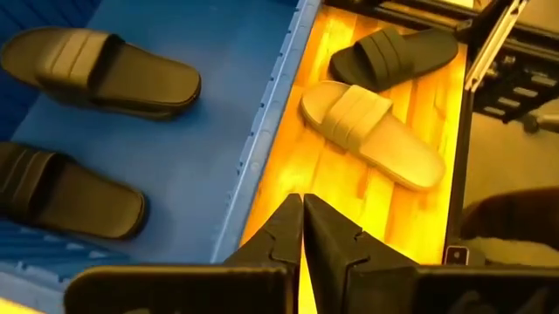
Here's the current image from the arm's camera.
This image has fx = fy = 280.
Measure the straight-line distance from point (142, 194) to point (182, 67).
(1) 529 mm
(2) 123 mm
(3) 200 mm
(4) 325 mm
3
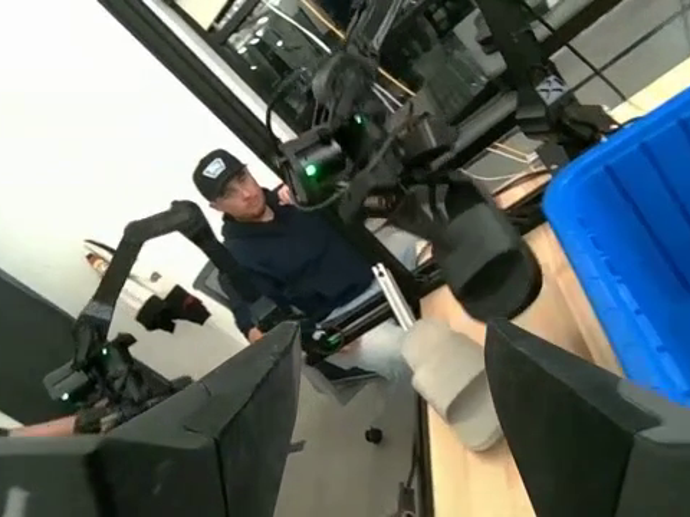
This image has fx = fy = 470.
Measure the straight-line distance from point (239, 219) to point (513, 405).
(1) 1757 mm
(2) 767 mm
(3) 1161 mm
1
